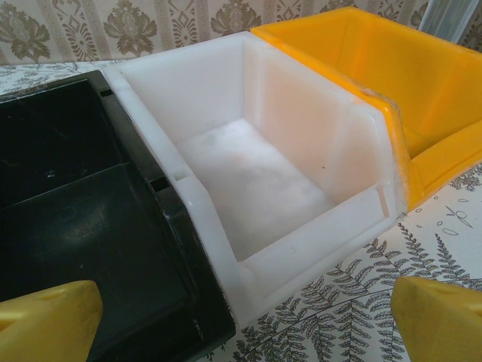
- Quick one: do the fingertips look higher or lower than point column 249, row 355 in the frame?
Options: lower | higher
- higher
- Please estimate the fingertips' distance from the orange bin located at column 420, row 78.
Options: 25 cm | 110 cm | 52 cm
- 25 cm
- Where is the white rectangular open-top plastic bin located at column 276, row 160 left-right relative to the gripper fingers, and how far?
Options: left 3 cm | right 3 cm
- right 3 cm
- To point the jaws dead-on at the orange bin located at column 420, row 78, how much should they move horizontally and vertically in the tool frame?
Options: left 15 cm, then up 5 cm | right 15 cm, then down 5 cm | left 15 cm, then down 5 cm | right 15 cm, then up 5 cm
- right 15 cm, then up 5 cm
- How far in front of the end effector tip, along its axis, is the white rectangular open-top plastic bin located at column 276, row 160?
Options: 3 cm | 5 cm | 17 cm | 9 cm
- 17 cm
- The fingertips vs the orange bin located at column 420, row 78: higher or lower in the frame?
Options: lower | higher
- lower
